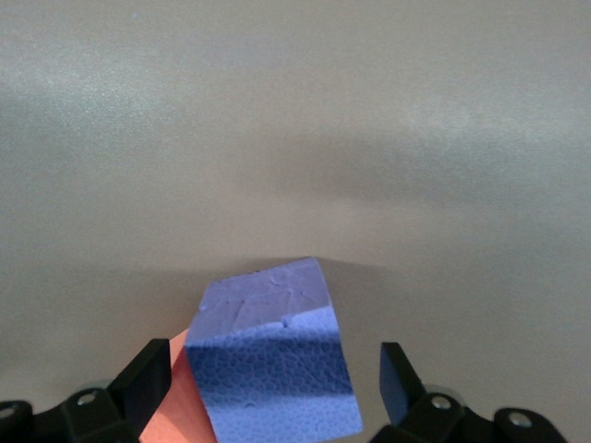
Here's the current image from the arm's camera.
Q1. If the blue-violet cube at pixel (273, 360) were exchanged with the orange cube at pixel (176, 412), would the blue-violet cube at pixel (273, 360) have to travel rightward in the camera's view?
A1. No.

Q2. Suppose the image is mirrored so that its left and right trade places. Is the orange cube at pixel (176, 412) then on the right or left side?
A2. Right.

